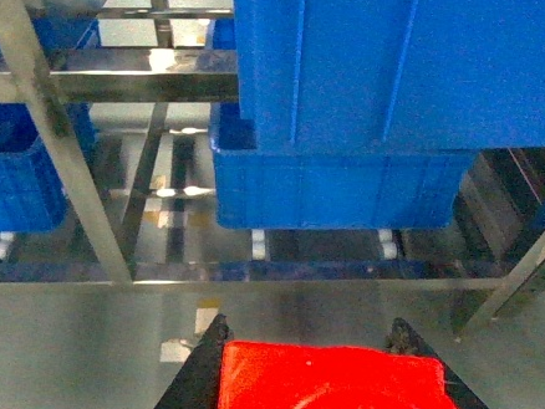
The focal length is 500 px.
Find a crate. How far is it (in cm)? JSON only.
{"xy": [269, 190], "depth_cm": 81.9}
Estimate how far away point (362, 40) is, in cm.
30.6
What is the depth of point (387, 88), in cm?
33.0
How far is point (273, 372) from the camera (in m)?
0.071
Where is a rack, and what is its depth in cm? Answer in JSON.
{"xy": [172, 230], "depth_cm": 120.2}
